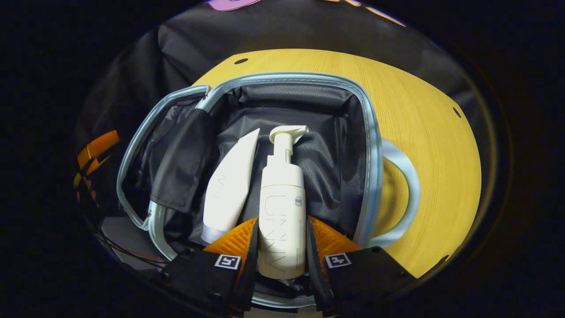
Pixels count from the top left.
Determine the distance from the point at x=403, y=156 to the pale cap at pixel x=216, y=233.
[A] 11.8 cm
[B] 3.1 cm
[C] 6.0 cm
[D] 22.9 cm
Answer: D
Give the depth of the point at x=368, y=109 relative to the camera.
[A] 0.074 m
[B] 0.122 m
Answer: B
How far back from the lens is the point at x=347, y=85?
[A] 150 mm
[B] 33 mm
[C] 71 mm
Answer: A
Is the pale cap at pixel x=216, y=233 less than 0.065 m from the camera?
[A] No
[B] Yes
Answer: A
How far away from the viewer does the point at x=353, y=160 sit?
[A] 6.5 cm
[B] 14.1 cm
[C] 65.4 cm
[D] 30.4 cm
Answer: B
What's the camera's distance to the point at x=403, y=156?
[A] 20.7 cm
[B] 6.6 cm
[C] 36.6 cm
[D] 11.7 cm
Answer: D
